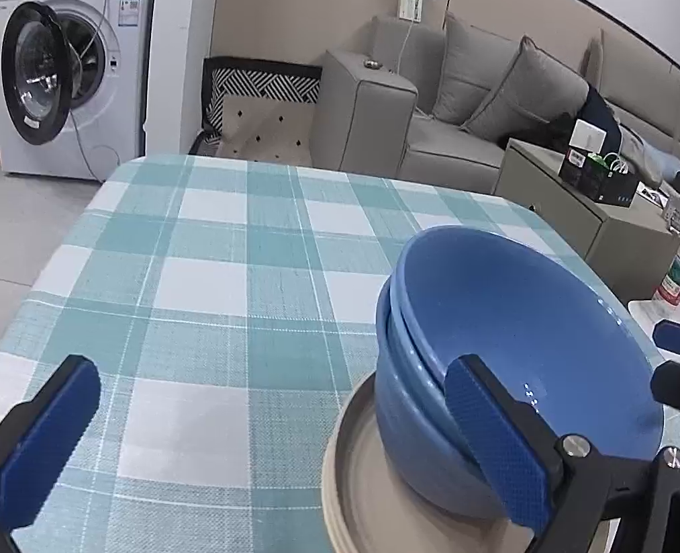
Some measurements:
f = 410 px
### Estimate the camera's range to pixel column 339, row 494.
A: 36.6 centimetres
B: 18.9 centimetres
B

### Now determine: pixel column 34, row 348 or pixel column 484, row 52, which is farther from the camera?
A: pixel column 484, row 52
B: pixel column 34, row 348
A

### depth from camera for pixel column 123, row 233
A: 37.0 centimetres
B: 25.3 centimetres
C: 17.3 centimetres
A

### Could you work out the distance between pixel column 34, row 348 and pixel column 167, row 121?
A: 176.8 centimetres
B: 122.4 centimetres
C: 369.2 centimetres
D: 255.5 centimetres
B

